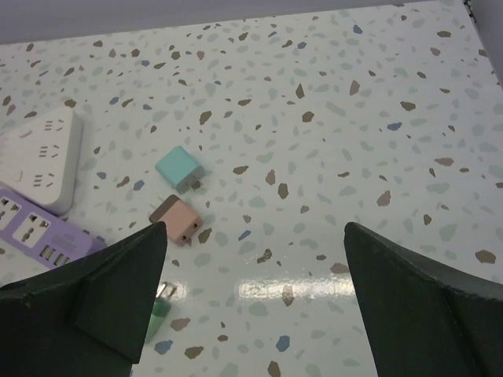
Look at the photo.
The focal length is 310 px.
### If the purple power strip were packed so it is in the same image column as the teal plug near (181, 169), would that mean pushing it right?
Yes.

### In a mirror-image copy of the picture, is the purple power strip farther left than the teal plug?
No.

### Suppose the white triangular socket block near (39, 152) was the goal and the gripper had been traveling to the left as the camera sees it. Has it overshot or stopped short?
Stopped short.

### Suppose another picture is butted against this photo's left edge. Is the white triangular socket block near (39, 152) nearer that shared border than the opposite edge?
Yes.

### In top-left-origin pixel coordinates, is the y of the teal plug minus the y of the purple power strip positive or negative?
Negative.

